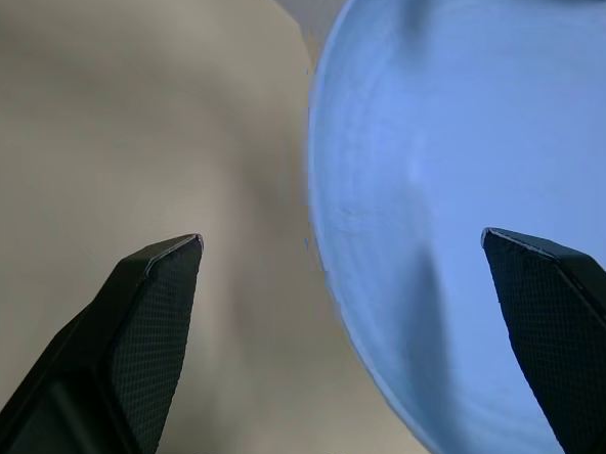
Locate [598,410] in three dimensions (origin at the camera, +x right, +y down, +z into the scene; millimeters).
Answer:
(48, 30, 65)

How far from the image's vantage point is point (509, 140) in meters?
0.137

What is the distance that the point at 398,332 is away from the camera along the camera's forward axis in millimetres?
107

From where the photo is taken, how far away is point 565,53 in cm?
14.6

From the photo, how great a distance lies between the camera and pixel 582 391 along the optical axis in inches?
2.68

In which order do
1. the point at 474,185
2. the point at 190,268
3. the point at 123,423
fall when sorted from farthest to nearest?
the point at 474,185 → the point at 190,268 → the point at 123,423

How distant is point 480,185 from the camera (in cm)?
13.0

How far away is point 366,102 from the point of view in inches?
4.75

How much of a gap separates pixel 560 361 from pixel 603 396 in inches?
0.41

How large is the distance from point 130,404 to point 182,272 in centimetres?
3.1

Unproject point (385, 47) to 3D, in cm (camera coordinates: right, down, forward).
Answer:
(2.5, -5.5, 12.3)

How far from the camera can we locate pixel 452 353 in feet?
0.375

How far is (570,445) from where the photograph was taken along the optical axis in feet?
0.232

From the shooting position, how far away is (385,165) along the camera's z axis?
12.3cm

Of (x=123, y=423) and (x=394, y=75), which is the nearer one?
(x=123, y=423)

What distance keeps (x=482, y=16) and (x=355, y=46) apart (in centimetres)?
5.7

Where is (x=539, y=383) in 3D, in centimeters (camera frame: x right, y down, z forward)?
(4.7, 3.1, 8.0)

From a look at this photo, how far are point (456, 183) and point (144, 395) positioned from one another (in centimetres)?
10.7

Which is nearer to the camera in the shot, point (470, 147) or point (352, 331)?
point (352, 331)

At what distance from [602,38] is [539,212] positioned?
0.074 meters

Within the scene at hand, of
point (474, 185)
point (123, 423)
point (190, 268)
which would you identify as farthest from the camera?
point (474, 185)

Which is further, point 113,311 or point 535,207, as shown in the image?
point 535,207

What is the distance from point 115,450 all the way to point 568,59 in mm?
179
